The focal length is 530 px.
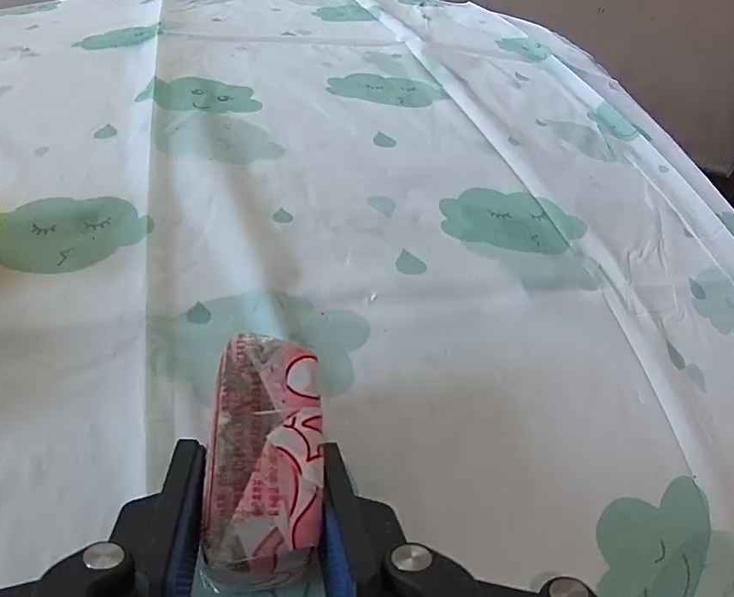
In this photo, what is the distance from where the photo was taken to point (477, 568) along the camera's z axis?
0.119 meters

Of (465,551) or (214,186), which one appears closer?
(465,551)

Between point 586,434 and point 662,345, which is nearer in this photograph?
point 586,434

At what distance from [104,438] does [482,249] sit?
151 mm

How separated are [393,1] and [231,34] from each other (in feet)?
0.651

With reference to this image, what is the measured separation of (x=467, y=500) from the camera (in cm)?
13.2

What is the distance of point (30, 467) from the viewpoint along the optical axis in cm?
11.0

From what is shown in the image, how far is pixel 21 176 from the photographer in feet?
0.611

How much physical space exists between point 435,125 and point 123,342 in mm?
199

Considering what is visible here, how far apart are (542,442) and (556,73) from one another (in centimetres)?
34.1

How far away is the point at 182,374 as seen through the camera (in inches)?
5.50

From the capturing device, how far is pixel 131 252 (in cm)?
16.7

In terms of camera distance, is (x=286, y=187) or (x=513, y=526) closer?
(x=513, y=526)

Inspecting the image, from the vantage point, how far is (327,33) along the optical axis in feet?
1.137

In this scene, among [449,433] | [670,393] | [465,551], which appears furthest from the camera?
[670,393]

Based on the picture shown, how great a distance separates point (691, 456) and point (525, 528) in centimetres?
7.9

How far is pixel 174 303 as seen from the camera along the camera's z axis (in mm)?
156

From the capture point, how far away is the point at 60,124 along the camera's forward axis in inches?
8.59

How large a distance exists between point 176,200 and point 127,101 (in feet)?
0.314

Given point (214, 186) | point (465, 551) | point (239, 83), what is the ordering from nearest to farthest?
point (465, 551) < point (214, 186) < point (239, 83)

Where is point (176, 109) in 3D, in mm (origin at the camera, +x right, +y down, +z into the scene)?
(-91, -95, 237)

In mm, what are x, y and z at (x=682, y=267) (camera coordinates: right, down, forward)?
(163, -17, 233)

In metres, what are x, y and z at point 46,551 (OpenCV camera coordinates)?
(-0.073, 0.061, 0.097)
